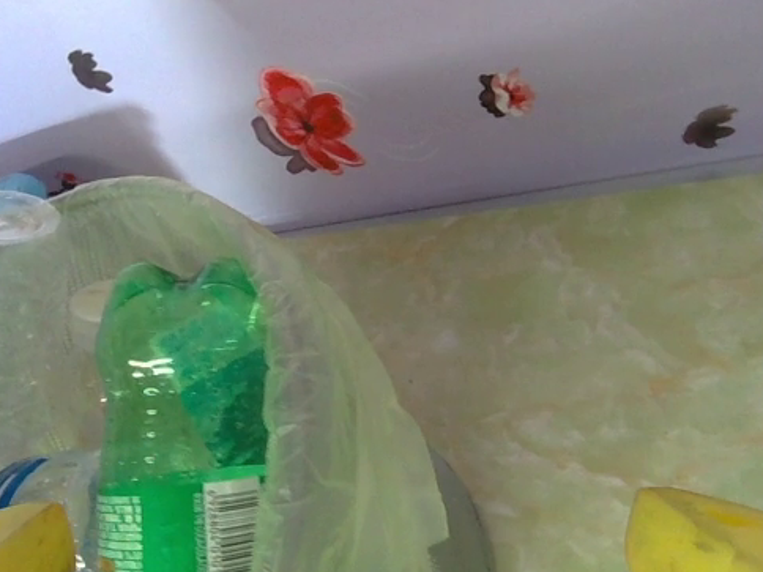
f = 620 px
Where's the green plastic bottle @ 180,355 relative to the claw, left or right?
It's left for the green plastic bottle @ 180,355.
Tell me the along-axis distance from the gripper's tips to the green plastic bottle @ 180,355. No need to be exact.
That'd be 9 centimetres.
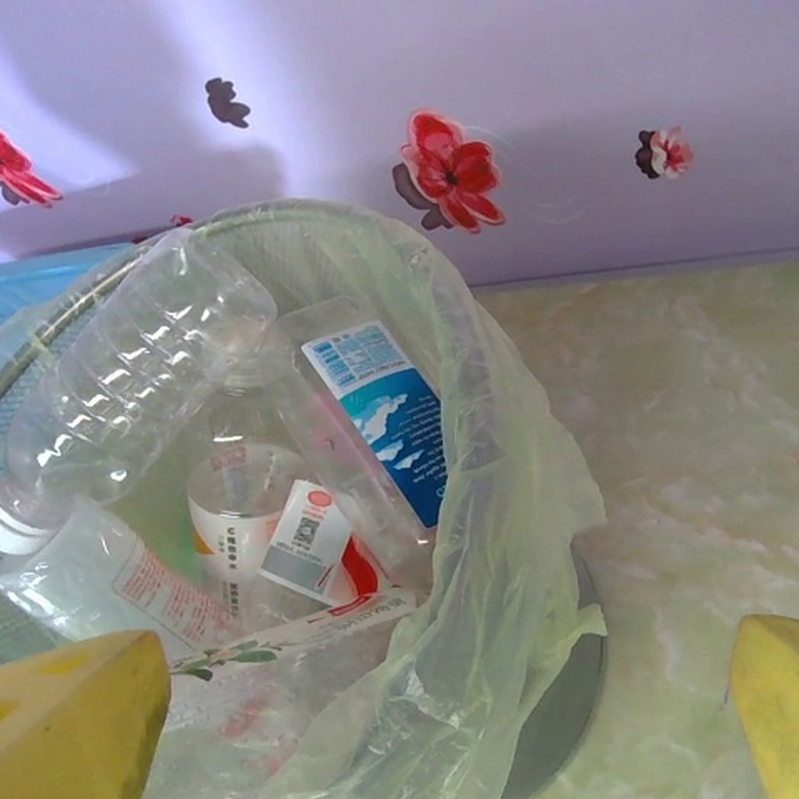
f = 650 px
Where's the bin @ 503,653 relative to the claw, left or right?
It's right for the bin @ 503,653.
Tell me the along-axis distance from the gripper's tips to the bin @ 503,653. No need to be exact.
That'd be 5 centimetres.
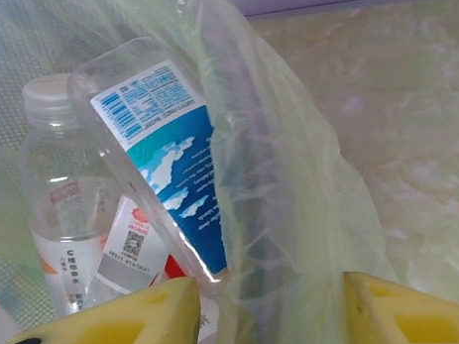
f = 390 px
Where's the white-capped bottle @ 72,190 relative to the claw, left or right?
It's left for the white-capped bottle @ 72,190.
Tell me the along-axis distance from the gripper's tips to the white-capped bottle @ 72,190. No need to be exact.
That'd be 13 centimetres.
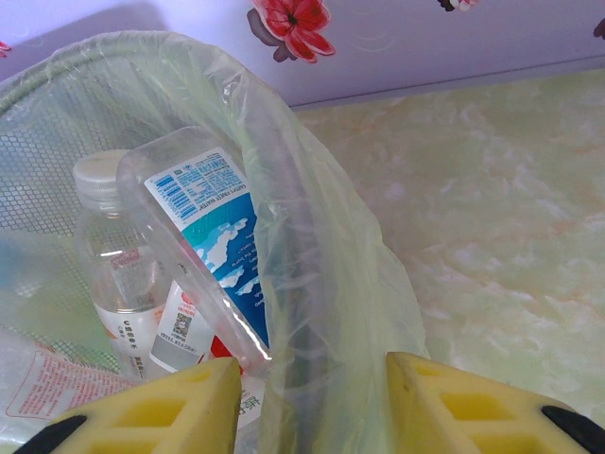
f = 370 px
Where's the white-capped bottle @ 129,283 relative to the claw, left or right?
It's left for the white-capped bottle @ 129,283.
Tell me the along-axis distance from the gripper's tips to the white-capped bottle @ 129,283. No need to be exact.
That'd be 12 centimetres.
